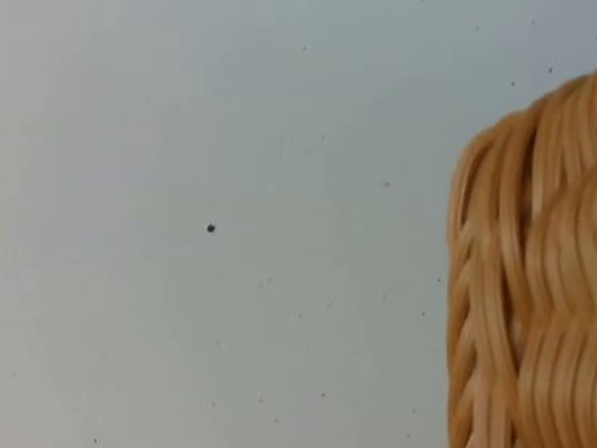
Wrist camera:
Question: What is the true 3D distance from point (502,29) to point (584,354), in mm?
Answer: 245 millimetres

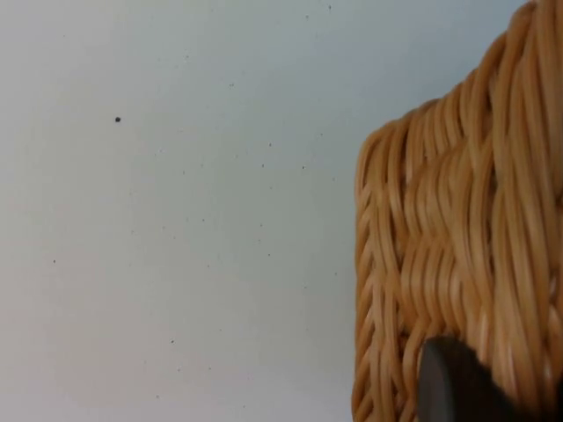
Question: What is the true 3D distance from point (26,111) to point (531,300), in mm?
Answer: 223 millimetres

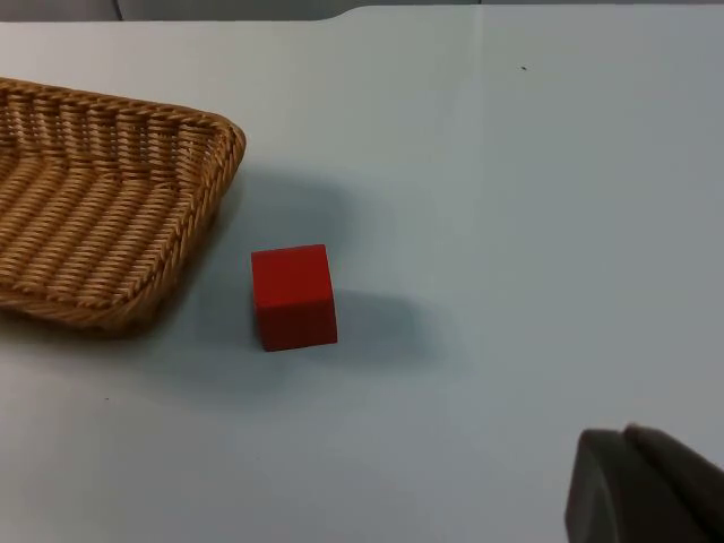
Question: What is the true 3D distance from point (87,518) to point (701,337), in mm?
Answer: 394 millimetres

